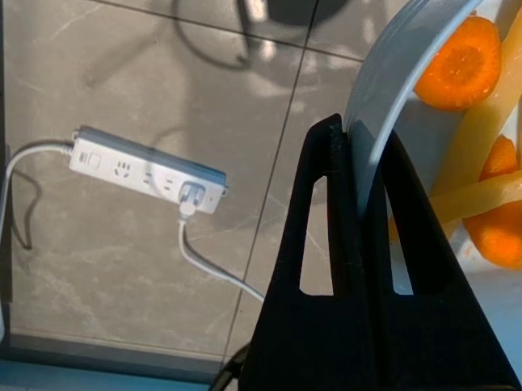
how wide would u say the power strip at (112, 158) is
Measure in mm. Digits only. -> 63
What size is the power strip at (112, 158) along its longest edge? Measure in mm. Digits only. -> 214
